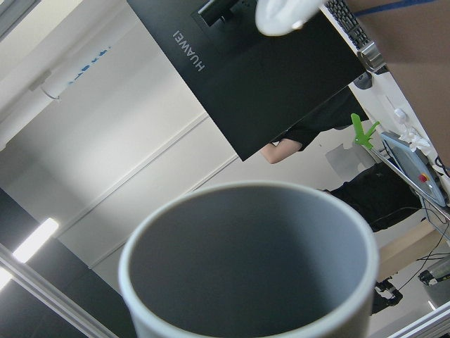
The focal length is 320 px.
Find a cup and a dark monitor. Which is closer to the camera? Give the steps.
Cup: at (247, 260), depth ≈ 15.8 cm
Dark monitor: at (256, 82), depth ≈ 69.3 cm
Compare the depths: 15.8 < 69.3
Closer to the camera: cup
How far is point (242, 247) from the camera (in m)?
0.15
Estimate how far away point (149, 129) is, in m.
2.66
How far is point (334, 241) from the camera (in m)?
0.13
